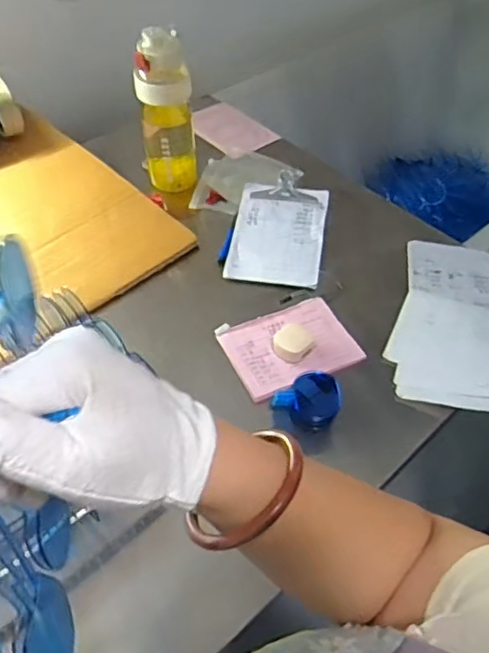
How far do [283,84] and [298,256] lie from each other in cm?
99.2

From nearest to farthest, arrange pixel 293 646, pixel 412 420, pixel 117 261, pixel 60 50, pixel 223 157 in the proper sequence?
pixel 293 646 < pixel 412 420 < pixel 117 261 < pixel 223 157 < pixel 60 50

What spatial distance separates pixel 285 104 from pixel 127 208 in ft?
3.13

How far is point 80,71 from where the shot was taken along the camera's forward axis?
1336 mm

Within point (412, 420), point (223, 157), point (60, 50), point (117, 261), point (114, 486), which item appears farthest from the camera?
point (60, 50)

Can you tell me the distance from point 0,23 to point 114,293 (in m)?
0.64

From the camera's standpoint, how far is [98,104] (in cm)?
141.0

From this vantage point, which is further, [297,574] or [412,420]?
[412,420]

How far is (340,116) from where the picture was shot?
5.785 feet

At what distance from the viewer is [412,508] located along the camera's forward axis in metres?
0.39

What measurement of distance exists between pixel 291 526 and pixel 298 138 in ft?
5.19

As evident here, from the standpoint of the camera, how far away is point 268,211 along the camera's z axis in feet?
3.29

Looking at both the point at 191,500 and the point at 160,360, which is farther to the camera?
the point at 160,360

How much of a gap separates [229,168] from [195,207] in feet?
0.40

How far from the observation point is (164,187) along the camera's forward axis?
3.469ft

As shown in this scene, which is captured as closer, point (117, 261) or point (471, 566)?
point (471, 566)

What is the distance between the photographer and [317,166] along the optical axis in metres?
1.11

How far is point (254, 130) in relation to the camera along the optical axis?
3.943 feet

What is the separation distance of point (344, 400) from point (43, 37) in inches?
37.34

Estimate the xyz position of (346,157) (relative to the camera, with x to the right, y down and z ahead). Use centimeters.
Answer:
(30.9, -50.7, 175.9)

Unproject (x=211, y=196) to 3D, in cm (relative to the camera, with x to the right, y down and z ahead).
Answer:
(-5.6, -23.0, 105.6)

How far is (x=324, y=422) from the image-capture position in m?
0.74

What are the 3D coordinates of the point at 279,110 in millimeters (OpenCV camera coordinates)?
(107, -639, 1756)
